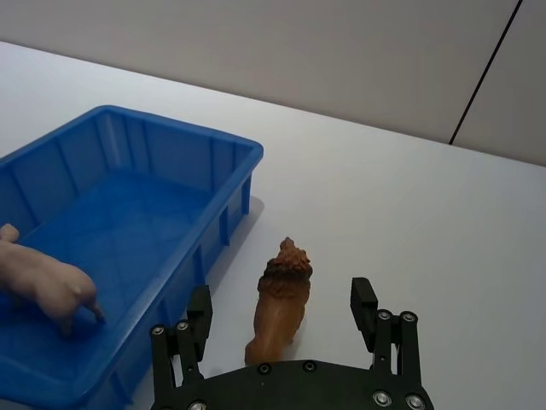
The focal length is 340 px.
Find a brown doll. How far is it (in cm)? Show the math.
Pixel: (283, 285)
Endpoints: (258, 299), (304, 308)
Span in the image = √((304 − 258)² + (308 − 299)²) = 47 px
Physical span ≈ 2.9 cm
Distance = focal length × physical span ÷ span in the image = 340 × 2.9 ÷ 47 = 21.0 cm
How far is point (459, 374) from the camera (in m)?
0.240
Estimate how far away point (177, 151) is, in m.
0.341
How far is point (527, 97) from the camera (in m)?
0.443
